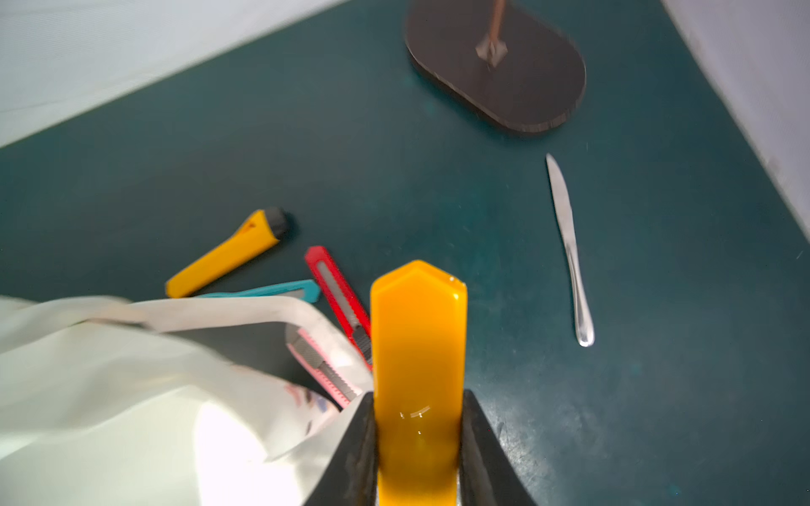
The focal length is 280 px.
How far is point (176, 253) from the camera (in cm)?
34.0
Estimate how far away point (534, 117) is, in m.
0.308
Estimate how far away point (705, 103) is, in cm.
31.5
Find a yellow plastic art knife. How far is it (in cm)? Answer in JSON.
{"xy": [417, 296], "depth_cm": 7.7}
